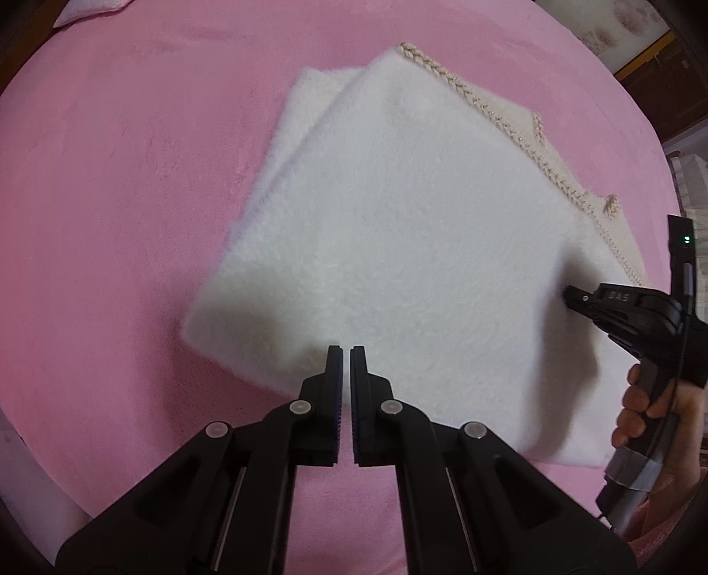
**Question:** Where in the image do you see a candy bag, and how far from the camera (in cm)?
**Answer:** I can't see the candy bag here.

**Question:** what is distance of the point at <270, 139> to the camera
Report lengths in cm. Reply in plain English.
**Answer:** About 15.1 centimeters from the camera.

